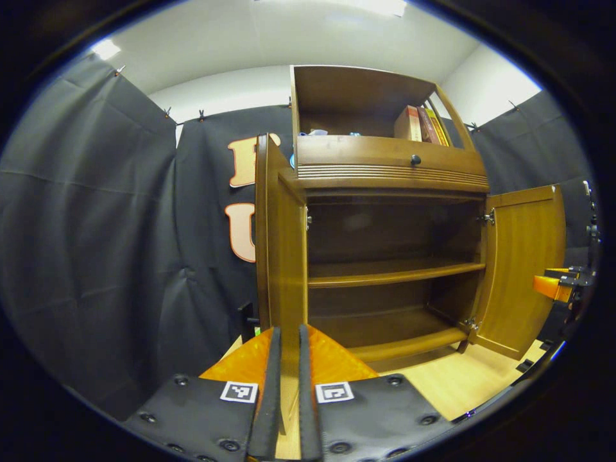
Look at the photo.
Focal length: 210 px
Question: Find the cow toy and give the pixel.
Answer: can't see any cow toy

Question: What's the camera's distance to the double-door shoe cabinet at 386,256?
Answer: about 78.7 centimetres

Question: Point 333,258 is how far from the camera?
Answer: about 79.7 centimetres

